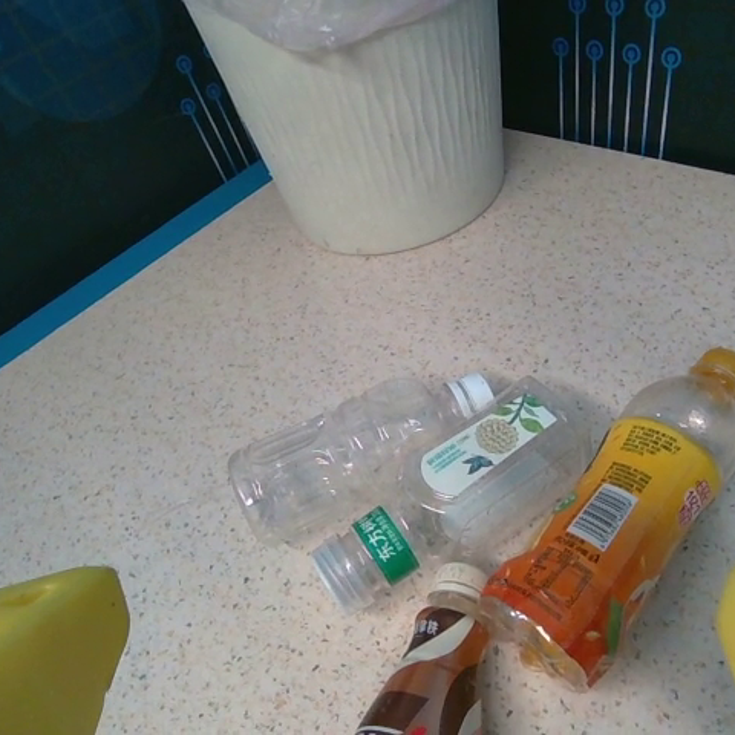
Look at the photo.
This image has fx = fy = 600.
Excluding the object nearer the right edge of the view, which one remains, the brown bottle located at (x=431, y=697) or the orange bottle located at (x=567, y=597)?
the brown bottle
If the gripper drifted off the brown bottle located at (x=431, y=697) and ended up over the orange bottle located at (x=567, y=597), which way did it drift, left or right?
right
